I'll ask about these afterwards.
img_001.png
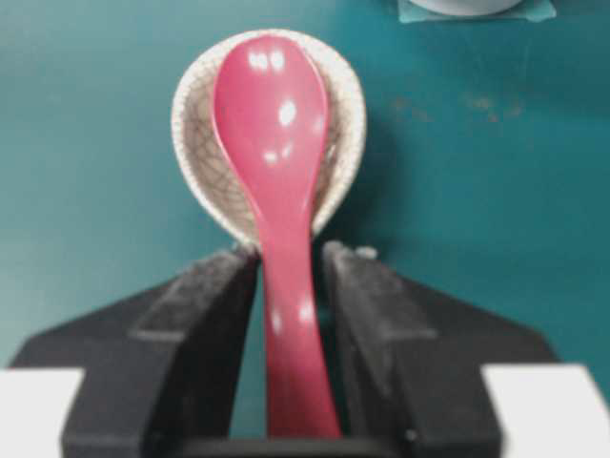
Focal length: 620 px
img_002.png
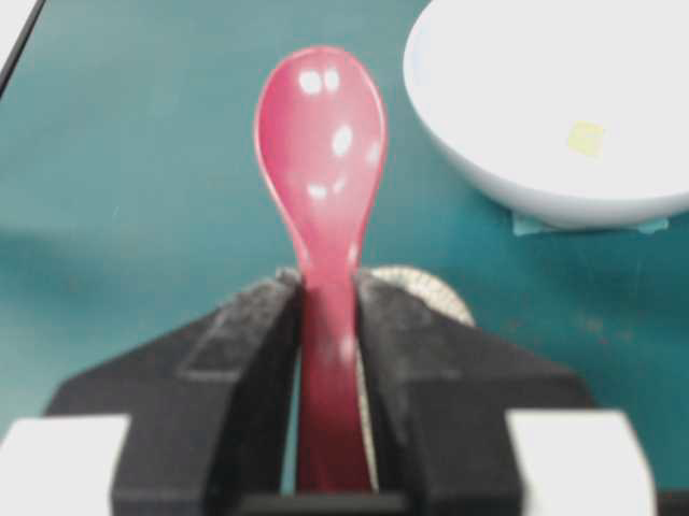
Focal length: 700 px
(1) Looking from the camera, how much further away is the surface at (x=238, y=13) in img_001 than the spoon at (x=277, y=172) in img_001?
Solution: Roughly 7.5 cm.
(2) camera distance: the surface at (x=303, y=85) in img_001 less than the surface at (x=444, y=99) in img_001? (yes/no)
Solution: yes
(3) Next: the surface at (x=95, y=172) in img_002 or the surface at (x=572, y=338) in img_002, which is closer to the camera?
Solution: the surface at (x=572, y=338) in img_002
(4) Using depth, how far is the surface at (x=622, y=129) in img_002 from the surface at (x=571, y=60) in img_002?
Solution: About 4.5 cm.
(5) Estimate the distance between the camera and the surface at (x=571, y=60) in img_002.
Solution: About 34.4 cm from the camera.
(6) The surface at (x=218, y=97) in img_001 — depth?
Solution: Its depth is about 20.3 cm.
